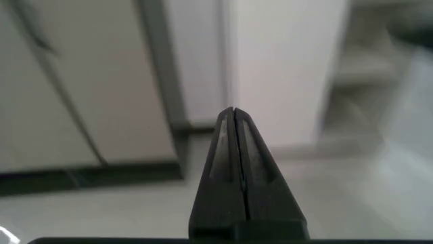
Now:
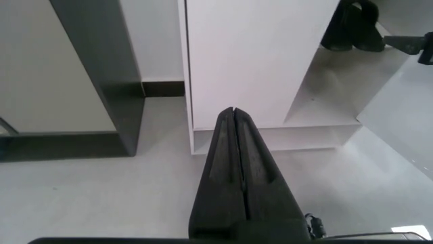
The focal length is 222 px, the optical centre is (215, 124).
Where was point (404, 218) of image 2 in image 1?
out of view
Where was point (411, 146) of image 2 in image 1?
out of view
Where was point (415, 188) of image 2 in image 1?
out of view
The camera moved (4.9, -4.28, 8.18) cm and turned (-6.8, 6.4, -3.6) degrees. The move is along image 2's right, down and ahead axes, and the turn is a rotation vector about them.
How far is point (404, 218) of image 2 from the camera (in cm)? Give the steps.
Same point in image 1: out of view, so can't triangulate
Estimated depth ≈ 62.6 cm
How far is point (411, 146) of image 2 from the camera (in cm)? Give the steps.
Same point in image 1: out of view, so can't triangulate
Estimated depth ≈ 53.8 cm
